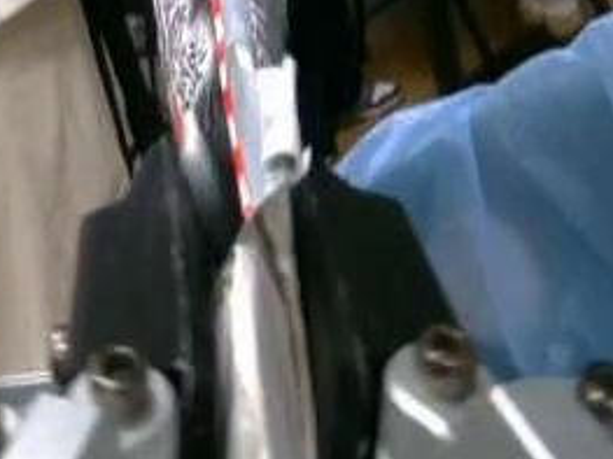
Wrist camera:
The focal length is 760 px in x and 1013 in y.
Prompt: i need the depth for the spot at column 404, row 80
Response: 218 cm.

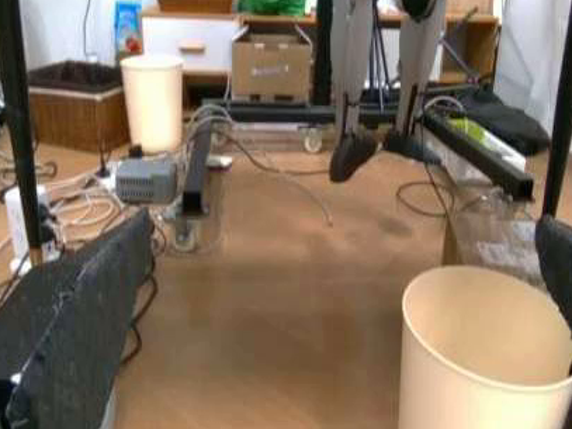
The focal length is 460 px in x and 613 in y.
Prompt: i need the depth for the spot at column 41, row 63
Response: 244 cm.

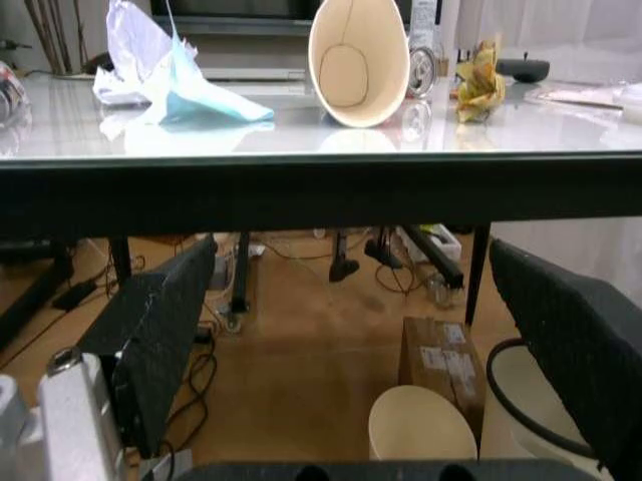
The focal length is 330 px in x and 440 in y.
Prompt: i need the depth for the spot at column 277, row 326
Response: 137 cm.

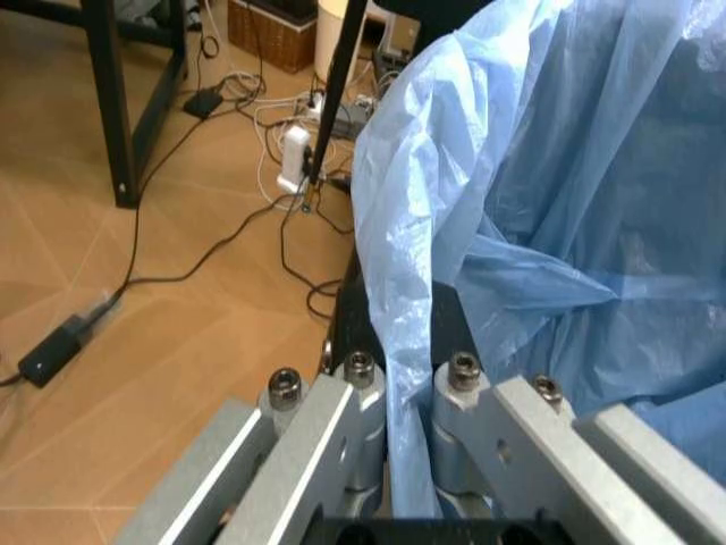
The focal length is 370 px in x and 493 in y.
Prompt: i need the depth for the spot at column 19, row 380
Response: 73 cm.

